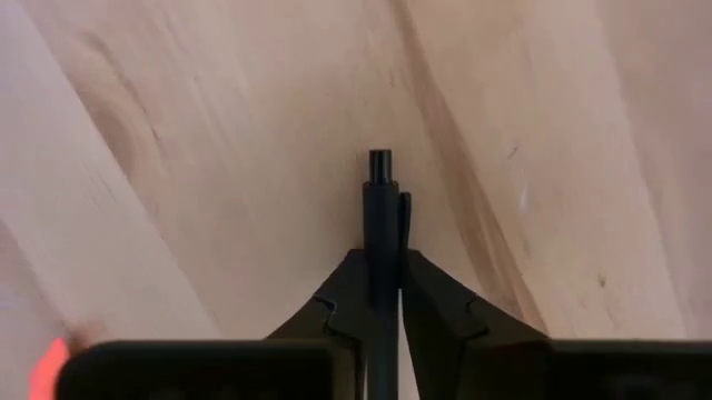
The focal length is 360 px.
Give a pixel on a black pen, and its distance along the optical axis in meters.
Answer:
(379, 211), 0.092 meters

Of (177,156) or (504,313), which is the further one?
(177,156)

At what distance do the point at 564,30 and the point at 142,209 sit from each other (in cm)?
11.9

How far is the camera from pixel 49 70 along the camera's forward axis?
3.57 inches

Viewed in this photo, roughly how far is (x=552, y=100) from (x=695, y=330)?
0.083 m

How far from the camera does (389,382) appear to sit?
0.102 metres

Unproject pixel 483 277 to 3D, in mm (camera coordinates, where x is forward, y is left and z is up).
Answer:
(103, -37, -21)

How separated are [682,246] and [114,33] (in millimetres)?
162

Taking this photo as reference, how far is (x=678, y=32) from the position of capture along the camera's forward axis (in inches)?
3.51

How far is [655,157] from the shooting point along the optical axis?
9.6 cm

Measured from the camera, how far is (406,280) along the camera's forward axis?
9.2cm

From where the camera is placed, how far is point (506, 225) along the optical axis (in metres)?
0.100

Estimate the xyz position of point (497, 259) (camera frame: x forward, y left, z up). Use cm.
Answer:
(10.2, -4.0, -1.6)

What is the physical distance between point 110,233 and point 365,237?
2.79 inches

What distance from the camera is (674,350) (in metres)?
0.036

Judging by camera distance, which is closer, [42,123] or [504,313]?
[504,313]

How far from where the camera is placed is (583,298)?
105 mm
